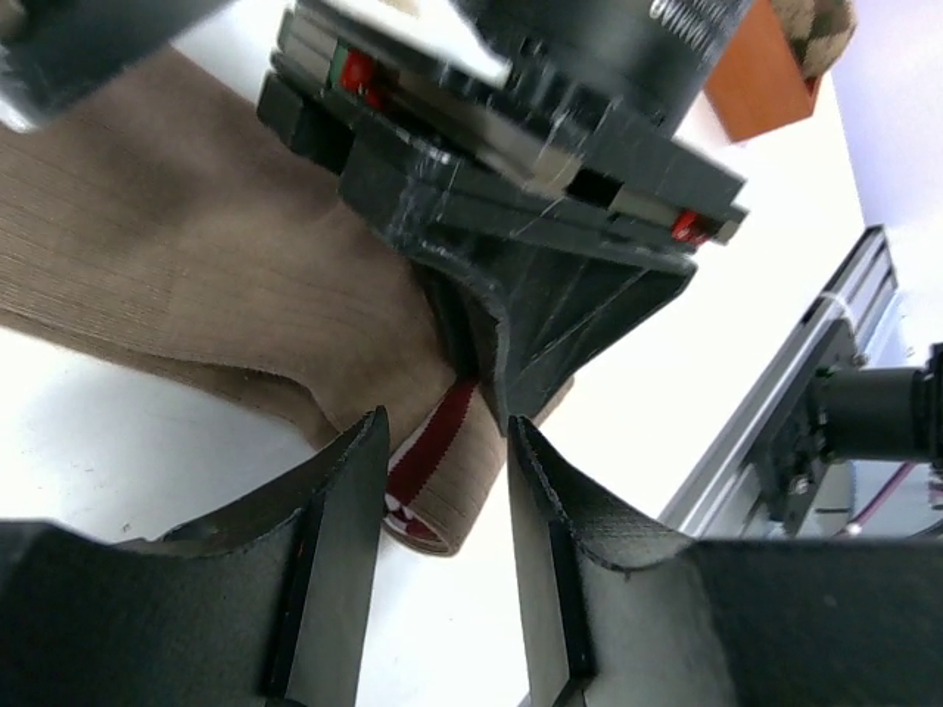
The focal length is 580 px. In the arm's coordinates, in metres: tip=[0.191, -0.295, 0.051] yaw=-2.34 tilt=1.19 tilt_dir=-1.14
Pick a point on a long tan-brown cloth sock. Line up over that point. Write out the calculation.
Long tan-brown cloth sock: at (174, 246)
Going straight down, the gripper lands at: (363, 429)
Offset right in the picture ≈ -0.059 m
Offset up in the picture ≈ 0.045 m
Picture right, in the arm's axes = (cos(yaw), sin(yaw)) = (cos(-2.34), sin(-2.34)) = (-0.696, -0.718)
Picture up, in the arm's axes = (-sin(yaw), cos(yaw)) = (0.718, -0.696)
Move = offset right · picture right + offset up · picture up = -0.059 · (-0.696, -0.718) + 0.045 · (0.718, -0.696) = (0.073, 0.011) m
Target = tip + move = (0.191, -0.295) + (0.073, 0.011) = (0.264, -0.284) m
Length of the move = √(0.073² + 0.011²) = 0.074 m
Lined up before moving (within 0.02 m)? 0.074 ≥ 0.02, so no
